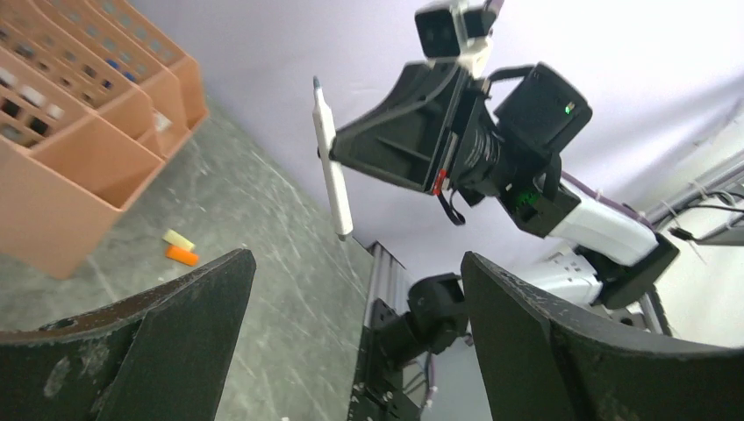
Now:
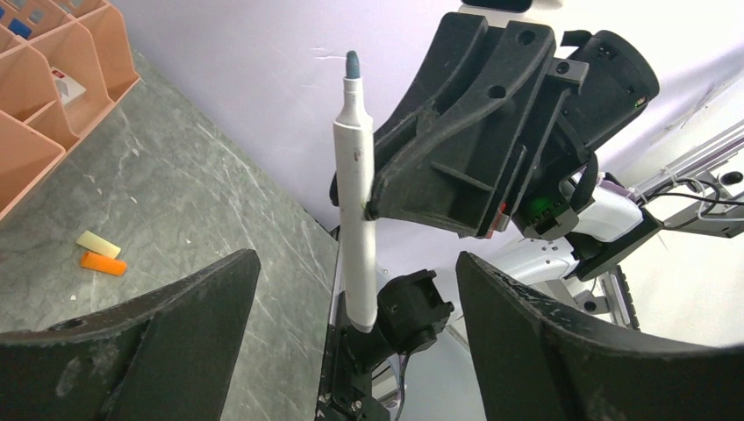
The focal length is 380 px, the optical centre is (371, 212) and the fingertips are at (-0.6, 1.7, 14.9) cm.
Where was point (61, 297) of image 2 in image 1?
[153, 278]
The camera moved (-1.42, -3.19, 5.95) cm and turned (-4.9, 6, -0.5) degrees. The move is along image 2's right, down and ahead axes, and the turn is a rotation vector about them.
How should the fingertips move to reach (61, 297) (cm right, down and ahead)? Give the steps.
Same point in image 1: (153, 278)
Lens distortion: small
Without the rotation = (153, 278) rotated by (4.9, -6, 0.5) degrees = (99, 246)
Disparity in y = 246 - 297 = -51 px
Pixels from centre = 246 - 212 = 34 px
Depth = (focal length * move down - pixels from centre * move ahead) / disparity = (380 * (-3.19) - 34 * 5.95) / (-51) = (-1212.2 - 202.3) / (-51) = -1414.5 / (-51) = 27.7 cm
Right of the camera ≈ -22.9 cm
Down from the camera ≈ 6.3 cm
From the fingertips = (right, down, depth) - fingertips = (-22.9, 6.3, 27.7) - (-0.6, 1.7, 14.9) = (-22.3, 4.6, 12.8) cm
Between the fingers? no
